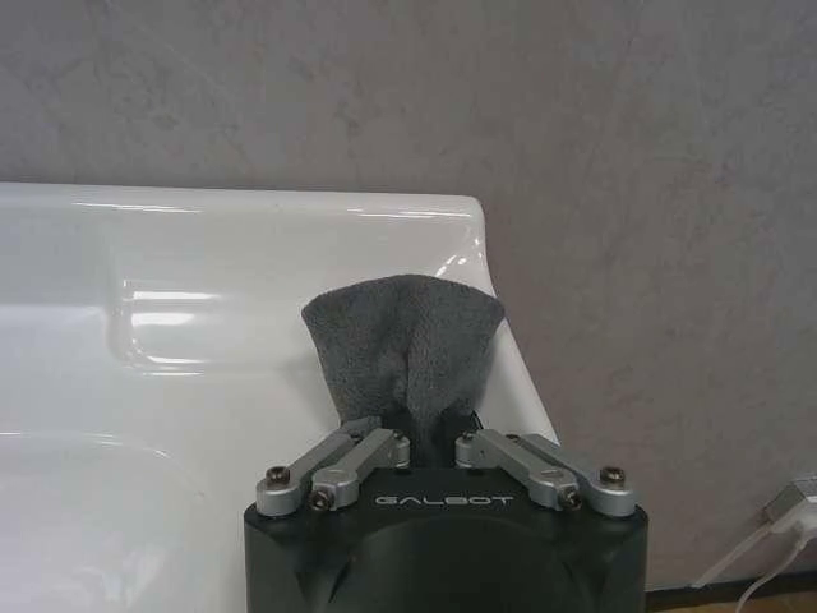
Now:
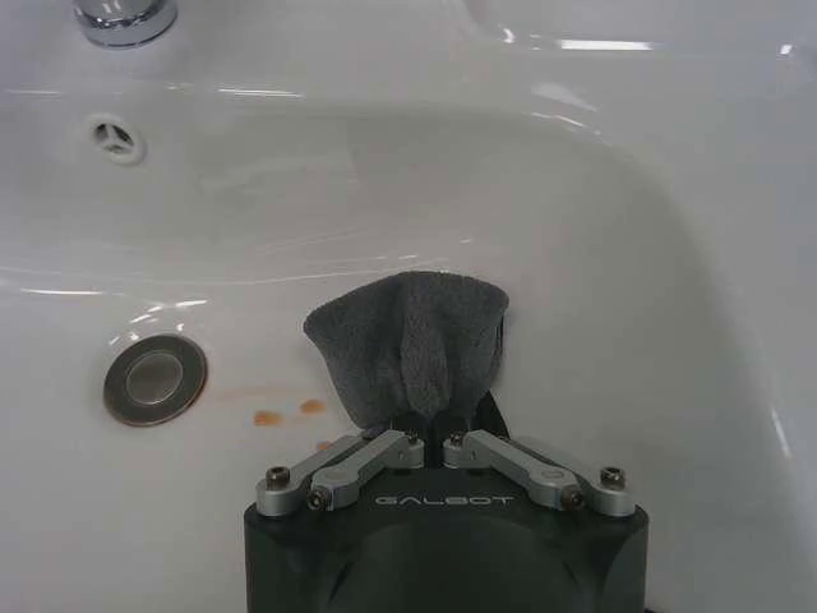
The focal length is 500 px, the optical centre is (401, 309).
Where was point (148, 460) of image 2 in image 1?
out of view
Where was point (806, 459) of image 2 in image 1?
out of view
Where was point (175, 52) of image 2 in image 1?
out of view
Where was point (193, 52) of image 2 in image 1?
out of view
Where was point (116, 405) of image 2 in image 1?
out of view
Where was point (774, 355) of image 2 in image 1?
out of view
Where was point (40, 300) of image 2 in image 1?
out of view
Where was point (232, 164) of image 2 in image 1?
out of view
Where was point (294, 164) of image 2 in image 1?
out of view
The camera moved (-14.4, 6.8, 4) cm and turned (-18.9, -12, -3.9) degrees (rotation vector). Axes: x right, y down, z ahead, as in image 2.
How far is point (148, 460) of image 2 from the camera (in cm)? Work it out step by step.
In image 1: out of view, so can't triangulate
Depth by eye: about 27.4 cm
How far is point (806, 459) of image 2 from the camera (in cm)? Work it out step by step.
In image 1: out of view, so can't triangulate
Depth by eye: about 14.3 cm
